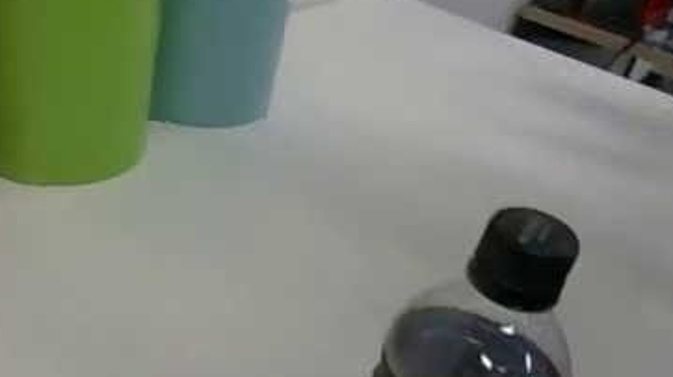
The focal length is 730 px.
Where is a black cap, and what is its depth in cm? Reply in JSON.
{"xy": [523, 260], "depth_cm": 22.9}
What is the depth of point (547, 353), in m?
0.250
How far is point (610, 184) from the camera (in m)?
0.686
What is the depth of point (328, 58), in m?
0.848
